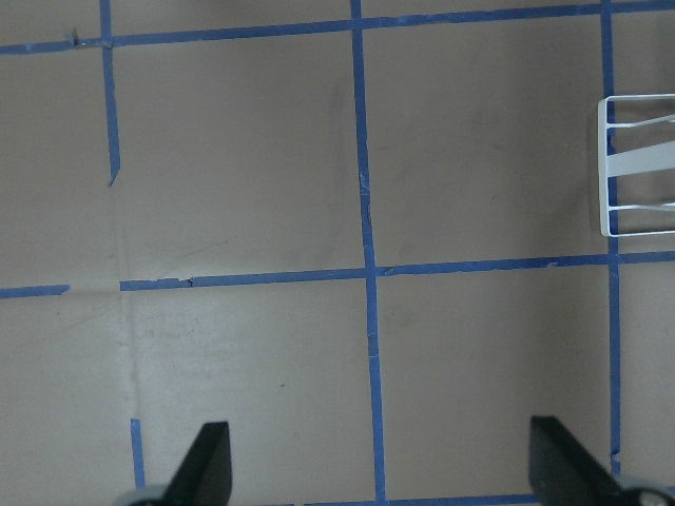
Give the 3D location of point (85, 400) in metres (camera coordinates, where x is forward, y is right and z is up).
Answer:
(0.500, -0.259, -0.149)

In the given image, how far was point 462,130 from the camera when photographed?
1.541 ft

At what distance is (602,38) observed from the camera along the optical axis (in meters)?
0.459

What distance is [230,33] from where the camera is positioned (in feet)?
1.519

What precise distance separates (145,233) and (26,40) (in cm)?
21.4

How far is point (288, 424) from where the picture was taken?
0.500 meters

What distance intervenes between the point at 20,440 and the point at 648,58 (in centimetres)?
72.9

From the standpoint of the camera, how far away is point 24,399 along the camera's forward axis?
50.1 cm

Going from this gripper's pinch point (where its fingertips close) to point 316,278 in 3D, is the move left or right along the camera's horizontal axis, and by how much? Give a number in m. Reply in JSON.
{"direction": "left", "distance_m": 0.034}

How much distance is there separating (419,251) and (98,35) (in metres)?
0.370

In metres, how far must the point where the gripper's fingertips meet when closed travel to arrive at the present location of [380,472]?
0.381

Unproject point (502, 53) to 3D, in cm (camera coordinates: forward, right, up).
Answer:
(46.1, 15.4, 19.0)

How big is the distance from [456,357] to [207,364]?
0.250 metres

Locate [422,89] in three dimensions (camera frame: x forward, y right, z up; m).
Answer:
(0.466, 0.080, 0.158)

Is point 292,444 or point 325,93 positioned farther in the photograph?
point 292,444

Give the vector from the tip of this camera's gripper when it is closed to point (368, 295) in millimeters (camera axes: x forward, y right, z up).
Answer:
(326, 17, 17)

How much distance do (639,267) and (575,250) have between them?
66 mm

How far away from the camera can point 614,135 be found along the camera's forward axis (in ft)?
1.534

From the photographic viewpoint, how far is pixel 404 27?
1.510ft

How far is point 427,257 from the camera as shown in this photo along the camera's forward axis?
48.2 cm

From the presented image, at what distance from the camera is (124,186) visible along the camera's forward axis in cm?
47.9

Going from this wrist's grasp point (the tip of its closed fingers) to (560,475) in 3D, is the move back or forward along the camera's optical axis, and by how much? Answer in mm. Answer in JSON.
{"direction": "back", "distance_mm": 37}

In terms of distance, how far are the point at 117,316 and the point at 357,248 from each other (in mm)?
250
